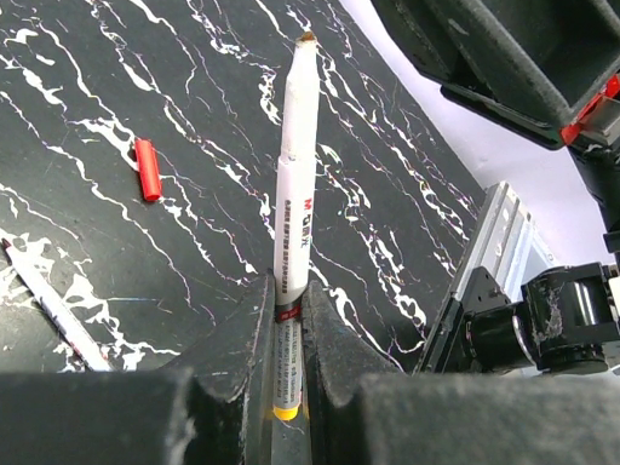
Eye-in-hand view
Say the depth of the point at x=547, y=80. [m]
0.110 meters
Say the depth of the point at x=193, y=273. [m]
0.323 meters
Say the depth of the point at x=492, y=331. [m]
0.462 meters
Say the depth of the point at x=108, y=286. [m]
0.283 meters
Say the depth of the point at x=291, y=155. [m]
0.118 meters
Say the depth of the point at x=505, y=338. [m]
0.450 meters
